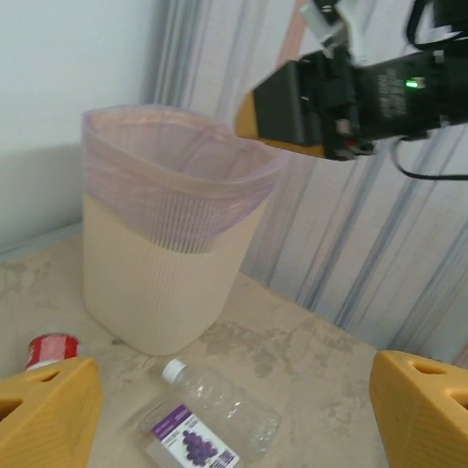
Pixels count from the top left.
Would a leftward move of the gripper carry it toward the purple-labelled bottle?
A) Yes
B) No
A)
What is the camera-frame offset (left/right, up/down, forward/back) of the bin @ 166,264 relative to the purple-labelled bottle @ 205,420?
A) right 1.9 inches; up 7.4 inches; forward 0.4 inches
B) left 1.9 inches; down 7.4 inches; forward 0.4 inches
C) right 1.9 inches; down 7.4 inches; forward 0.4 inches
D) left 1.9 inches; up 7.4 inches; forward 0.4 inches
D)
